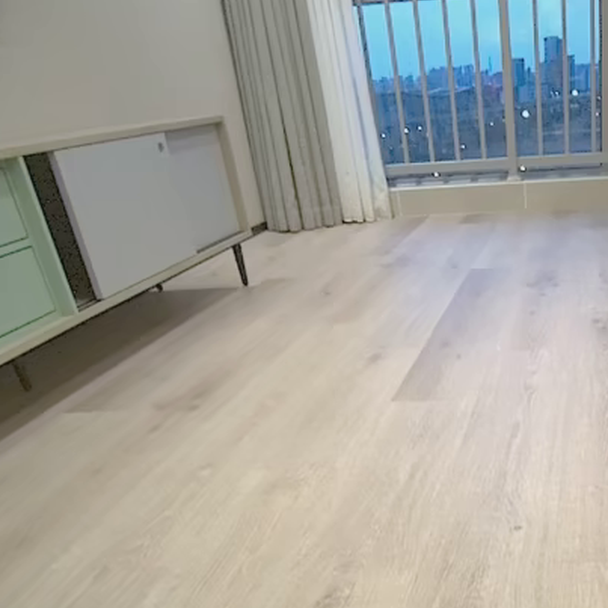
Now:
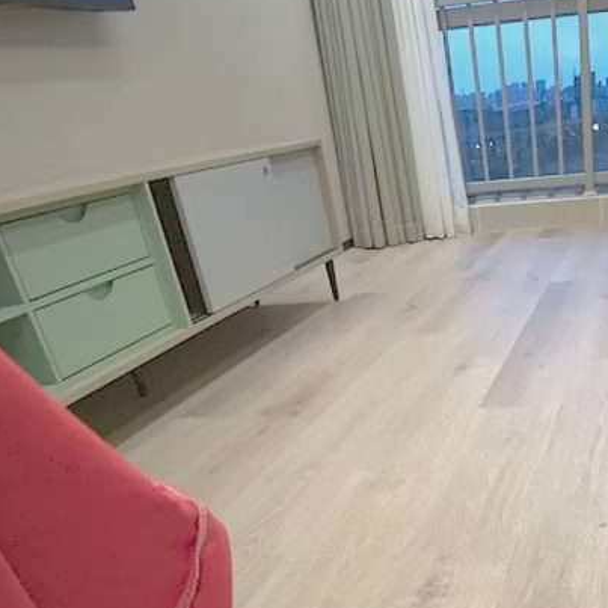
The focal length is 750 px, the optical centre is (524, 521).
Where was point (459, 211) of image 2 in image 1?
[378, 195]
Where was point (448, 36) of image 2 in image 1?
[363, 12]
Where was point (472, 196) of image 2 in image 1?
[392, 179]
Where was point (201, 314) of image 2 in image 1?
[89, 300]
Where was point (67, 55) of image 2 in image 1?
out of view
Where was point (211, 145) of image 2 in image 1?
[101, 119]
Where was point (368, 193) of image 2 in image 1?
[282, 174]
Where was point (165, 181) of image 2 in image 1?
[42, 156]
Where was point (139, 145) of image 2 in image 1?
[19, 117]
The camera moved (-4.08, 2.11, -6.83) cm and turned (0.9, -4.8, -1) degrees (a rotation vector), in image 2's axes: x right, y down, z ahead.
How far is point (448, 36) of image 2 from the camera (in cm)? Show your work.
Match in image 1: (363, 12)
Lens distortion: too large to triangulate
Depth by eye ≈ 369.3 cm
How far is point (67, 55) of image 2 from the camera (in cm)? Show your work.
Match in image 1: out of view, so can't triangulate
Depth by eye ≈ 192.0 cm
